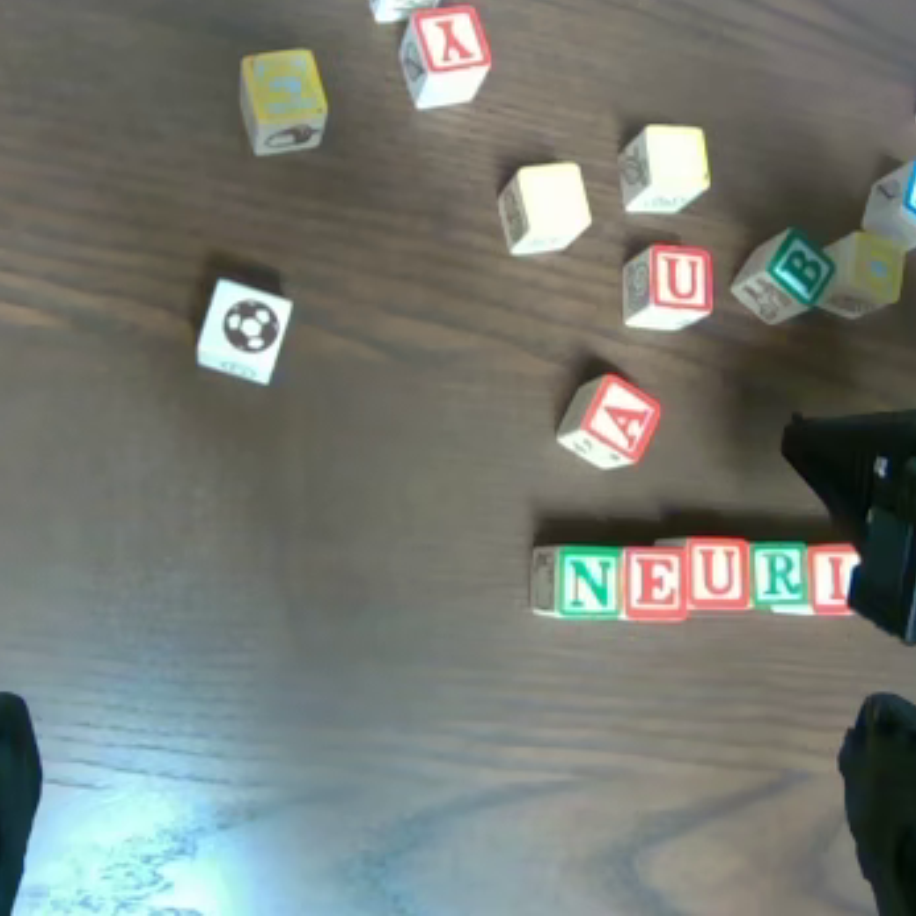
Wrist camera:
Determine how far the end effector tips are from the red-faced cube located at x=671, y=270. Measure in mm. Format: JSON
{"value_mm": 333}

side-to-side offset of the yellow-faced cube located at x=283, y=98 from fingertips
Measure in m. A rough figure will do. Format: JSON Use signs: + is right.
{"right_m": -0.06}

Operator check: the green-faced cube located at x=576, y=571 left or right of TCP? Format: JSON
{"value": "right"}

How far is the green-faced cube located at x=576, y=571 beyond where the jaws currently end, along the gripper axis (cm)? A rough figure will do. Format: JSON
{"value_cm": 23}

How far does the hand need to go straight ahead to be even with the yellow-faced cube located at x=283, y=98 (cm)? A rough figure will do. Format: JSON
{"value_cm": 31}

